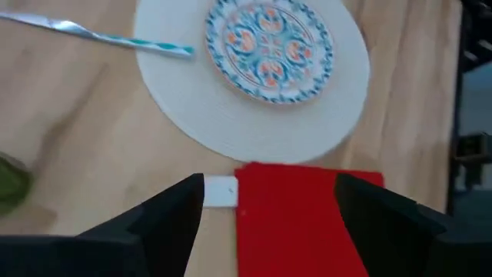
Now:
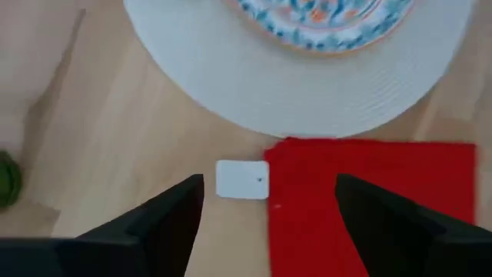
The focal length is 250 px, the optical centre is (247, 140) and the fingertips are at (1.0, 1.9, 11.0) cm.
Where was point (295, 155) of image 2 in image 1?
[259, 173]
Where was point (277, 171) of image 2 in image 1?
[244, 185]
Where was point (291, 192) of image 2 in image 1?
[255, 202]
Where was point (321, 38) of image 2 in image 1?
[275, 96]
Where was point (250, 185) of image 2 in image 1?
[224, 195]
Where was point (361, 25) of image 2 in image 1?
[300, 90]
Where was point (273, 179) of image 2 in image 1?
[241, 191]
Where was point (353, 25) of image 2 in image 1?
[295, 89]
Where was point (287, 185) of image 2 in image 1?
[252, 196]
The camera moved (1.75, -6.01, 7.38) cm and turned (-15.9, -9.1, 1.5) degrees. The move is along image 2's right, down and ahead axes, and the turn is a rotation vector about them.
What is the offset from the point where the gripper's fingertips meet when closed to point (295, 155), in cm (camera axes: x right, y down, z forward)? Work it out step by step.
Match in image 1: (259, 173)
Lens distortion: small
With the camera's turn undone = (259, 173) rotated by (15.9, 9.1, -1.5) degrees = (300, 102)
Disparity in y = 102 - 155 = -53 px
Pixels from centre = 102 - 140 = -38 px
Depth = (focal length * move down - pixels from centre * move ahead) / disparity = (250 * (-6.01) - (-38) * 7.38) / (-53) = (-1502.5 - (-280.44)) / (-53) = -1222.06 / (-53) = 23.1 cm
Right of the camera = (x - centre x) * depth / focal length = (295 - 247) * 23.1 / 250 = 4.4 cm
Down from the camera = (y - centre y) * depth / focal length = (155 - 140) * 23.1 / 250 = 1.4 cm
From the fingertips = (right, down, depth) - fingertips = (4.4, 1.4, 23.1) - (1.0, 1.9, 11.0) = (3.4, -0.5, 12.1) cm
Between the fingers? no
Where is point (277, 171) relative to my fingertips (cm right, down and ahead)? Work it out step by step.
Match in image 1: (244, 185)
Lens distortion: small
With the camera's turn undone = (244, 185) rotated by (15.9, 9.1, -1.5) degrees = (284, 115)
Disparity in y = 115 - 171 = -56 px
Pixels from centre = 115 - 140 = -25 px
Depth = (focal length * move down - pixels from centre * move ahead) / disparity = (250 * (-6.01) - (-25) * 7.38) / (-56) = (-1502.5 - (-184.5)) / (-56) = -1318 / (-56) = 23.5 cm
Right of the camera = (x - centre x) * depth / focal length = (277 - 247) * 23.5 / 250 = 2.8 cm
Down from the camera = (y - centre y) * depth / focal length = (171 - 140) * 23.5 / 250 = 2.9 cm
From the fingertips = (right, down, depth) - fingertips = (2.8, 2.9, 23.5) - (1.0, 1.9, 11.0) = (1.8, 1.0, 12.5) cm
Between the fingers? no
